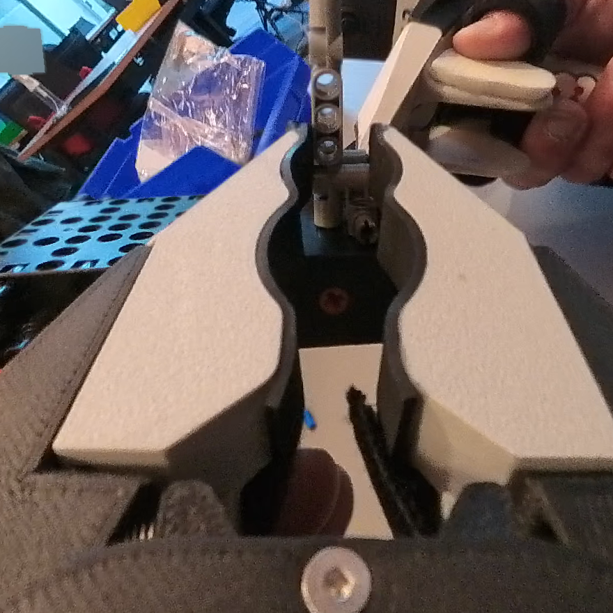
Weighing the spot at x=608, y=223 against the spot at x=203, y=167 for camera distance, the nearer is the spot at x=608, y=223.
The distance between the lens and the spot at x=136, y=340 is 8.2 cm.
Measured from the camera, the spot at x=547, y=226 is 29.0 cm away.
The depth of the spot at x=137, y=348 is 8.0 cm.
